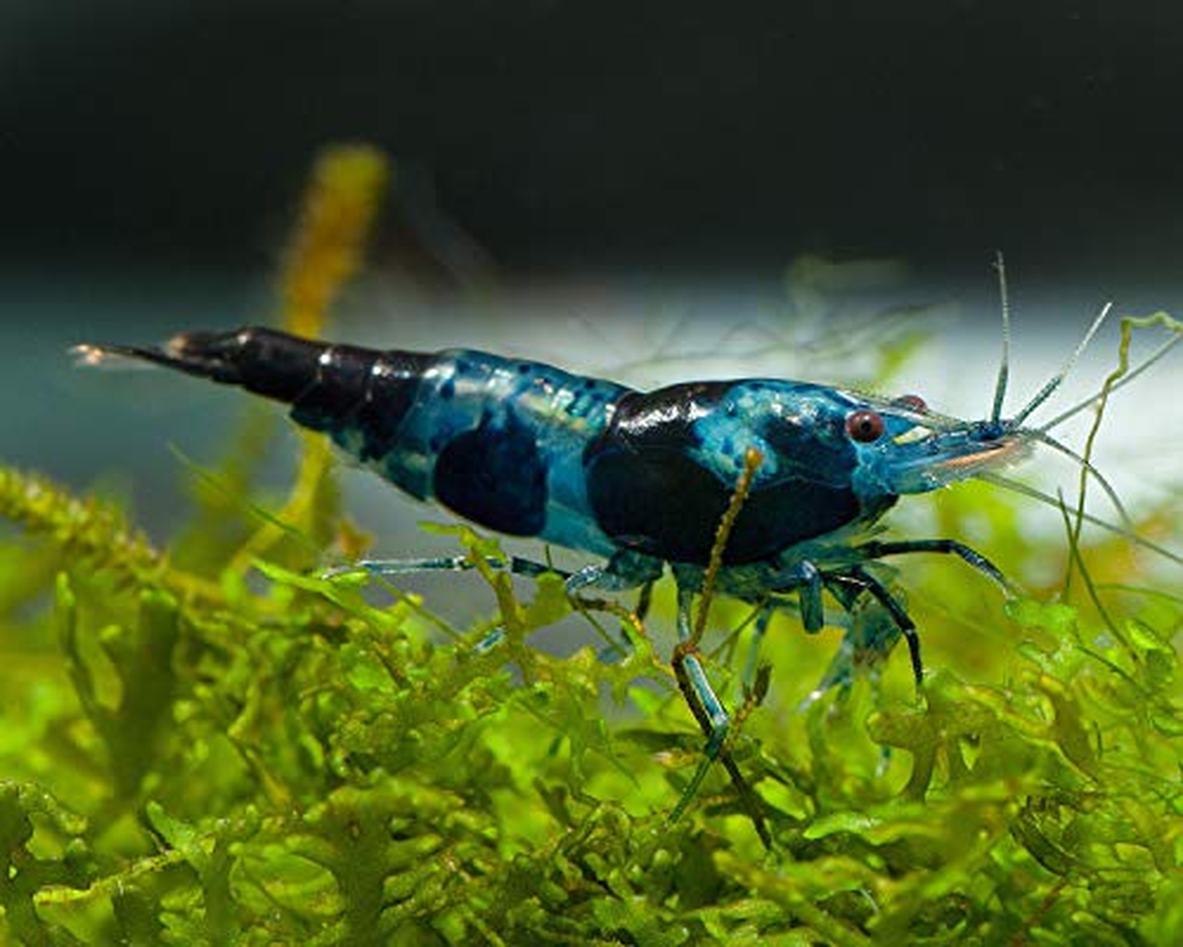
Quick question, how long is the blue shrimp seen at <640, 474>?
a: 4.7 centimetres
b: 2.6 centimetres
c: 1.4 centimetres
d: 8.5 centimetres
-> b
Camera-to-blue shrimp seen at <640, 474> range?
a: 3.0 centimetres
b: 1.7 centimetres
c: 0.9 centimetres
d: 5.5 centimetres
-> d
